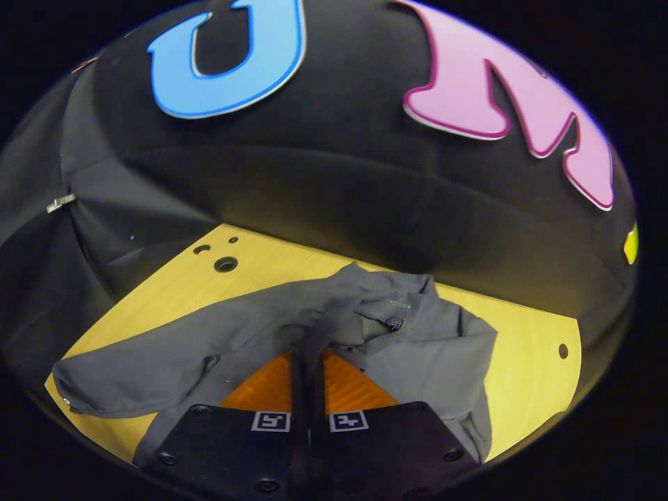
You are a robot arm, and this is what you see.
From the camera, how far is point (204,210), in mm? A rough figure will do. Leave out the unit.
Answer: 524
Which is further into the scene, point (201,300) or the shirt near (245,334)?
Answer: point (201,300)
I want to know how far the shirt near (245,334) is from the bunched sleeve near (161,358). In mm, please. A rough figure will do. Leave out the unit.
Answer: 156
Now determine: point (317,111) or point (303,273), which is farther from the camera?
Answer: point (303,273)
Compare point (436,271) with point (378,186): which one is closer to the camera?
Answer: point (378,186)
